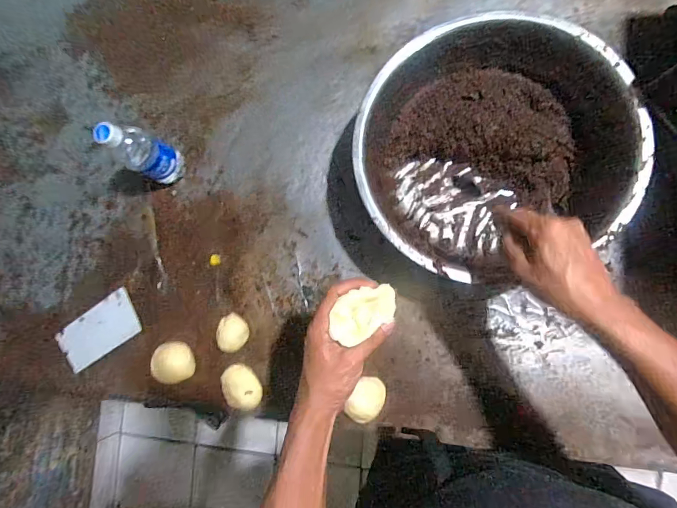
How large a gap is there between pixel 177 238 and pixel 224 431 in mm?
1016

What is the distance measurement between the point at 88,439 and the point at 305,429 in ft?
4.55

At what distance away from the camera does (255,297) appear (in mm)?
660

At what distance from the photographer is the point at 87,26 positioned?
724 millimetres

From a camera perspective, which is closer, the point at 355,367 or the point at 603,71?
the point at 355,367

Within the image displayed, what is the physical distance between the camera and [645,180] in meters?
0.47

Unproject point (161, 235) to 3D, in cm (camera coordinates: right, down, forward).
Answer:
(-31.2, -3.3, 69.3)

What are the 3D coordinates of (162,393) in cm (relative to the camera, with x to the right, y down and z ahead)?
(-64.3, 51.1, 143.1)

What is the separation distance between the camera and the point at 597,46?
49.3 cm

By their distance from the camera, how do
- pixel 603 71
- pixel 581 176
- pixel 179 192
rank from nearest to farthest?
pixel 603 71 < pixel 581 176 < pixel 179 192

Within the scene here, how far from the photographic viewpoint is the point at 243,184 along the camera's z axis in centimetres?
67.4

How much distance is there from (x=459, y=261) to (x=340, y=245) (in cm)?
18.8

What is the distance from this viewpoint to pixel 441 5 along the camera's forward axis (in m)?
0.66

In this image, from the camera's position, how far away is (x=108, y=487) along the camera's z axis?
1.43 metres

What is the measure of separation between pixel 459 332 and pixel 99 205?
2.179 ft

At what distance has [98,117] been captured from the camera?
70.1 cm

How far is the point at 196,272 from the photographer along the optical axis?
26.78 inches

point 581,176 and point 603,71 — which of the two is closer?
point 603,71

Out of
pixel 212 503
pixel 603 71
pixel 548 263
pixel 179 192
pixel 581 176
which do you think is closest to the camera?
pixel 548 263

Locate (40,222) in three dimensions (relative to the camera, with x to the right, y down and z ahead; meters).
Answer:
(-0.550, -0.058, 0.725)

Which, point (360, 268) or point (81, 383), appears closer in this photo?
point (360, 268)

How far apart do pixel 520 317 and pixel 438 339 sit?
12.5 centimetres

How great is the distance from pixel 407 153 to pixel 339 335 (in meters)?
0.34
